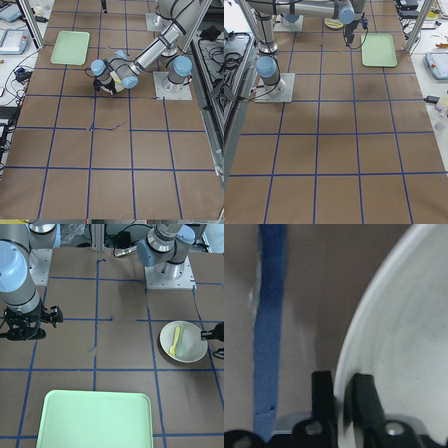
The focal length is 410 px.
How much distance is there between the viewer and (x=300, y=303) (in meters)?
0.14

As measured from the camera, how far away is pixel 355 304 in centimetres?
14.8

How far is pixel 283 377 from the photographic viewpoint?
0.17 metres

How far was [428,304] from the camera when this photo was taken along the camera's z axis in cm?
14.7

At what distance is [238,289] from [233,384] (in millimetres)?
46

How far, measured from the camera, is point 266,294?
0.460ft

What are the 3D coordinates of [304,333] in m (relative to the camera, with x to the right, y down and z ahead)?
(-0.012, -0.001, 0.154)

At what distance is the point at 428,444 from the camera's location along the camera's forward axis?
117mm

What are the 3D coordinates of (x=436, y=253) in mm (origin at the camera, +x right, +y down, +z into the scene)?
(33, -27, 134)

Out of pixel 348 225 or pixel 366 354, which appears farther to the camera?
pixel 366 354

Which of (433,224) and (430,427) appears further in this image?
(430,427)

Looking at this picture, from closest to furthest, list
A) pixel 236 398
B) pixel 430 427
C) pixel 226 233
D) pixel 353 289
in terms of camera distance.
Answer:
pixel 226 233 < pixel 353 289 < pixel 236 398 < pixel 430 427

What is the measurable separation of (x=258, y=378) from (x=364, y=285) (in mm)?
58

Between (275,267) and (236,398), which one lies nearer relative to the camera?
(275,267)

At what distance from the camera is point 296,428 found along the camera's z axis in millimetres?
114

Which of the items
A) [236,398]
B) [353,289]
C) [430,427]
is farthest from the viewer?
[430,427]

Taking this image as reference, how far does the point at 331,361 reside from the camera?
0.540 feet

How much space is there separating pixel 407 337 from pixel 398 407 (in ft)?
0.12

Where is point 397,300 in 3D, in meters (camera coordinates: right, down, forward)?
(0.021, -0.012, 0.144)

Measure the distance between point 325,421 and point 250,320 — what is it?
4.8cm

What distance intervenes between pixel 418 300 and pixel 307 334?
0.04 metres

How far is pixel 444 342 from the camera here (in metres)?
0.16

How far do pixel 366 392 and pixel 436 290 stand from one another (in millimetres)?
42
